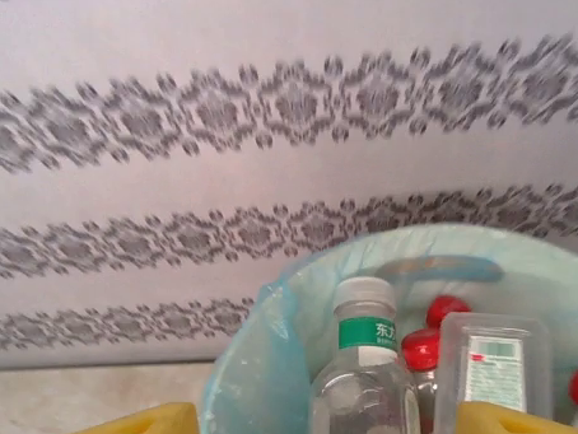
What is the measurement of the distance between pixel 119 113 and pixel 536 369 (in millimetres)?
331

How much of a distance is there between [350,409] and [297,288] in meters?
0.078

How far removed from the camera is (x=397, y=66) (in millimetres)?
347

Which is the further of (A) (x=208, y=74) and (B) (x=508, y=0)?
(A) (x=208, y=74)

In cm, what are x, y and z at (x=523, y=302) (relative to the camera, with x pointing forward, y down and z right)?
(33.0, 5.8, 16.1)

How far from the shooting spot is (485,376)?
25.3cm

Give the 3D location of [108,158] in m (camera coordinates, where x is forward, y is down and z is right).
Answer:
(0.419, -0.047, -0.146)

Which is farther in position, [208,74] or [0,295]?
[0,295]

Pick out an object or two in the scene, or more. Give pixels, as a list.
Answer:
- squarish clear container [495, 365]

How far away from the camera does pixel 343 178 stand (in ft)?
1.386

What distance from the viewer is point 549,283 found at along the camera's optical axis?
0.307m

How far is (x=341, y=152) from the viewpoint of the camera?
403 mm

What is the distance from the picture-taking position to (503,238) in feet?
1.022

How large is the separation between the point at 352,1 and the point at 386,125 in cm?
9.8

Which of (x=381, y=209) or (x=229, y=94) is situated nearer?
(x=229, y=94)

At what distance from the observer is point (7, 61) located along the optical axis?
361mm

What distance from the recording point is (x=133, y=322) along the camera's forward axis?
0.588 m

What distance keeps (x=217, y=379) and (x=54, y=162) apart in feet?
0.838
